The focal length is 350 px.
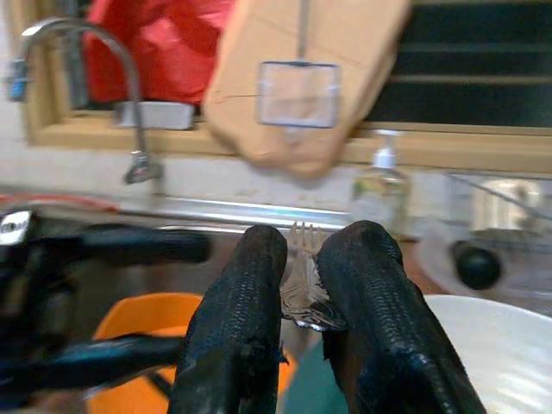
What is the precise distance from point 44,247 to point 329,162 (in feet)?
1.621

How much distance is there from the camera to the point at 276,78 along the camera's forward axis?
1.857 ft

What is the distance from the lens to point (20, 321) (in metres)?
0.159

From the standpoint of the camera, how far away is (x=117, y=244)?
0.175 meters

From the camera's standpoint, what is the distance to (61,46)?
71.1 centimetres

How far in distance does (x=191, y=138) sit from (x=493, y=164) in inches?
21.53

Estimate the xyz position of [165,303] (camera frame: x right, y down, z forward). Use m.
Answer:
(-0.163, 0.148, 0.512)

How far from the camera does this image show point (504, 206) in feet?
1.523

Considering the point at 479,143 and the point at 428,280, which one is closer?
the point at 428,280

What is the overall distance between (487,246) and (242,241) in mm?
506

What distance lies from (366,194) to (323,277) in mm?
431

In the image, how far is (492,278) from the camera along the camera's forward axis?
0.367m

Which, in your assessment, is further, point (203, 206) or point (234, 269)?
point (203, 206)

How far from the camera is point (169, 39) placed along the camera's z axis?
2.169 ft

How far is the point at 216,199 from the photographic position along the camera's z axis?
687 mm

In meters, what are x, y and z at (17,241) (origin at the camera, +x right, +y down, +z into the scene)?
(-0.121, 0.018, 0.162)

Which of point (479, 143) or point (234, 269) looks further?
point (479, 143)

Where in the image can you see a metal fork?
[303,280]
